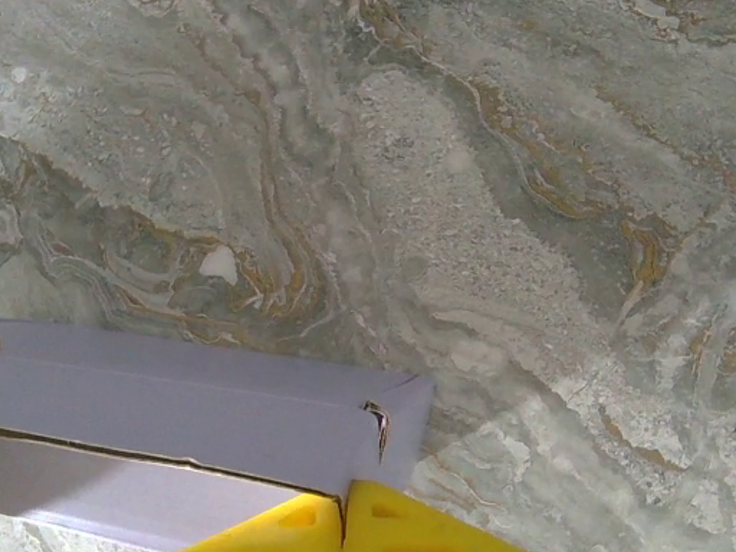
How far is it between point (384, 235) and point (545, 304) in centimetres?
8.0

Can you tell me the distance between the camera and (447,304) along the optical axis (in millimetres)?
260

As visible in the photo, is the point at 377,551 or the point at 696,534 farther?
the point at 696,534

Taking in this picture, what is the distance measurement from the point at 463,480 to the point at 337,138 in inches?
6.82

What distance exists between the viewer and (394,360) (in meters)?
0.26

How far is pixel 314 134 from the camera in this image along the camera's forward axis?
28.7cm

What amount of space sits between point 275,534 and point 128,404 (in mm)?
65

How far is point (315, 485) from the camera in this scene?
0.314 feet

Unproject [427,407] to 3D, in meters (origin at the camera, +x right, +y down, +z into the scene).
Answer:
(0.025, 0.057, 0.240)

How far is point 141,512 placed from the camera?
0.11 meters

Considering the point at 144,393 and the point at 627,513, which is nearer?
the point at 144,393

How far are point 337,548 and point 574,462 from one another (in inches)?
7.79

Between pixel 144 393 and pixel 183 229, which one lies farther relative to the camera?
pixel 183 229

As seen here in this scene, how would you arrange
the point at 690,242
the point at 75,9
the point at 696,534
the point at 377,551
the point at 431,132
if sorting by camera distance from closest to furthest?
the point at 377,551
the point at 696,534
the point at 690,242
the point at 431,132
the point at 75,9

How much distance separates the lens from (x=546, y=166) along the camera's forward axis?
0.27m

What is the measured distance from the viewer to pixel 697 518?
228mm

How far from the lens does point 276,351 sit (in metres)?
0.27

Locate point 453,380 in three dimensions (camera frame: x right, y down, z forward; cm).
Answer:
(3.8, 4.7, 25.3)

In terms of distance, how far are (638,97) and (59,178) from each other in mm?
300

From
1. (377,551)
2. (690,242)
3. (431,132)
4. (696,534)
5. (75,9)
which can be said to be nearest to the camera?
(377,551)

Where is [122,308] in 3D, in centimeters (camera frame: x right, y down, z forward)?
(-12.8, 1.7, 28.6)

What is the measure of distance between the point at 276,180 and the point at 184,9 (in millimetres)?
119

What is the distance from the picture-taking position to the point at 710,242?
247 millimetres
